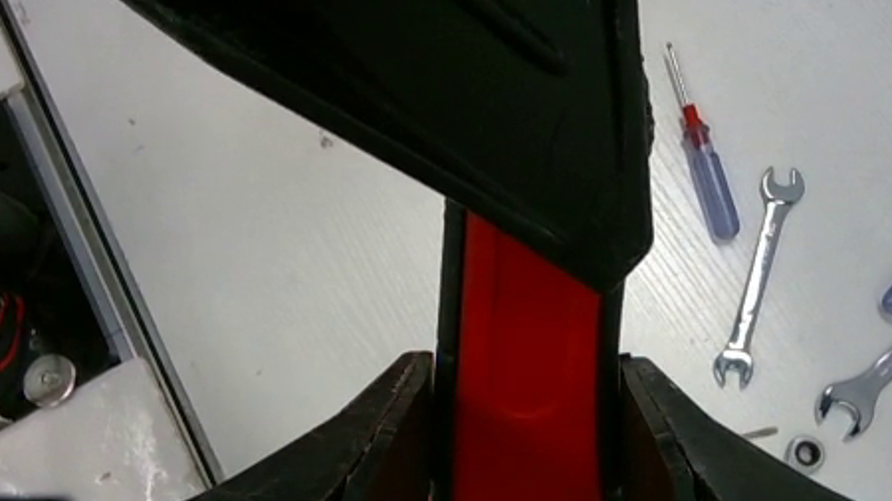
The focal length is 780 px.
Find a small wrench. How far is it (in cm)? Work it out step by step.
Pixel: (780, 197)
Edges: (735, 368), (783, 184)
Span in pixels = sqrt((783 - 735)**2 + (368 - 184)**2) = 190 px
Actual span ~ 11.3 cm
Distance = focal length * actual span / span in pixels = 780 * 11.3 / 190 = 46.4 cm
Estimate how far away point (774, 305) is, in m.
0.441
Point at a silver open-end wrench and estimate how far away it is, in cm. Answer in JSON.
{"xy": [855, 395], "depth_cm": 42.4}
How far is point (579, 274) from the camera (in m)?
0.122
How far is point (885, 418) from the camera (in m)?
0.421
